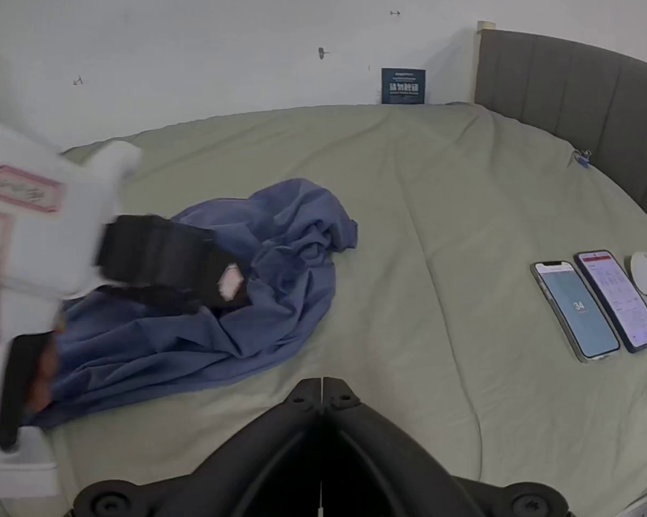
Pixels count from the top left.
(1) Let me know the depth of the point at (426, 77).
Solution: approximately 101.0 cm
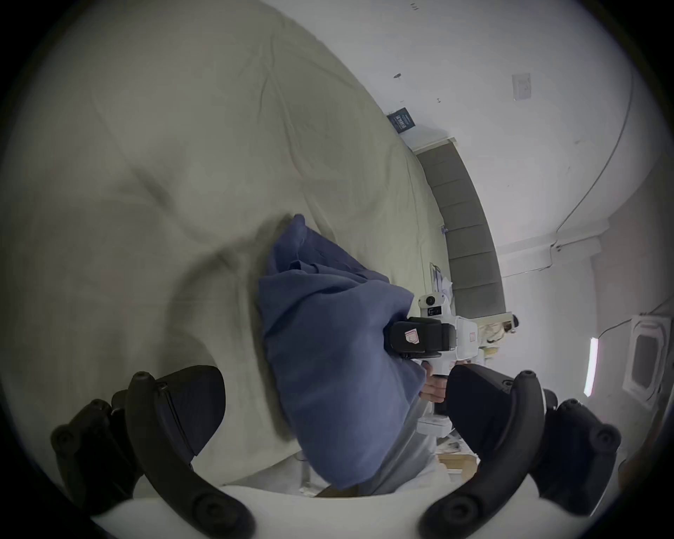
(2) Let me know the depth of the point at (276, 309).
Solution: approximately 12.1 cm
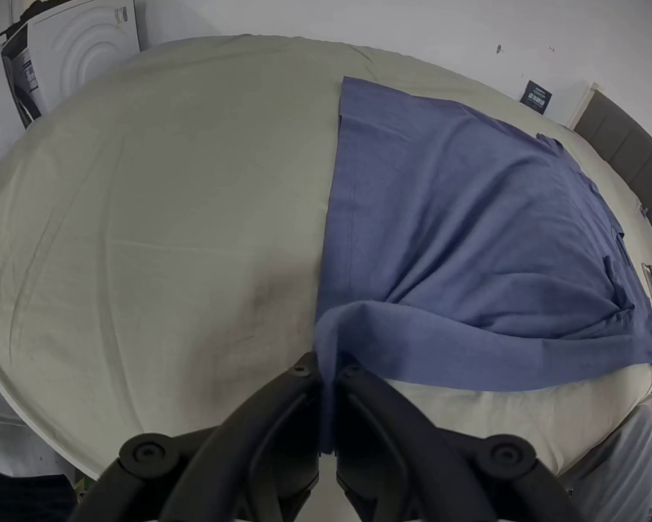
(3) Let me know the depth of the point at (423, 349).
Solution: approximately 13.5 cm
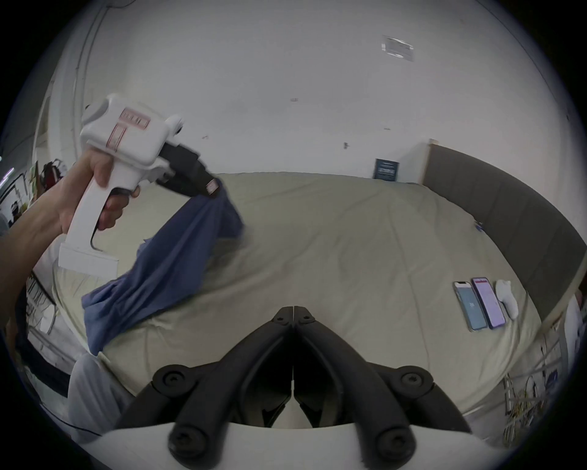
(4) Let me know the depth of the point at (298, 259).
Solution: approximately 39.6 cm
